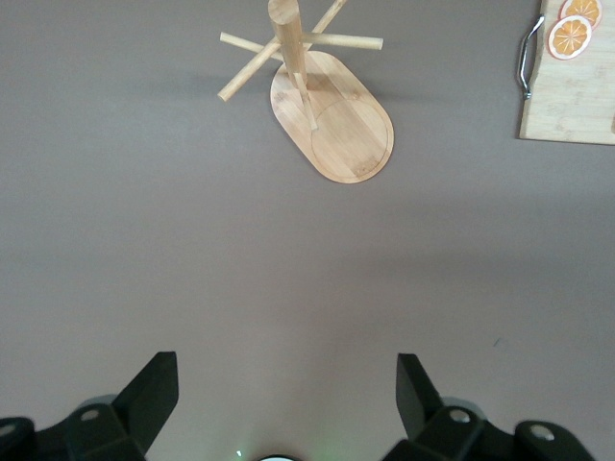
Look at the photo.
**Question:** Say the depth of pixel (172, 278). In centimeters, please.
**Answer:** 64.0 centimeters.

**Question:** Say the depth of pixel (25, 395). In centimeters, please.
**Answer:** 68.9 centimeters.

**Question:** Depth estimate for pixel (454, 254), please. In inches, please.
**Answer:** 24.7 inches.

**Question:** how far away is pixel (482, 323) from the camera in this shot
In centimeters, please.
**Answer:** 65.1 centimeters.

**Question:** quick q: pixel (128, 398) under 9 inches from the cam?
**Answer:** Yes.

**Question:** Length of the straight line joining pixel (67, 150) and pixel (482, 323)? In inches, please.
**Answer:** 29.8 inches.

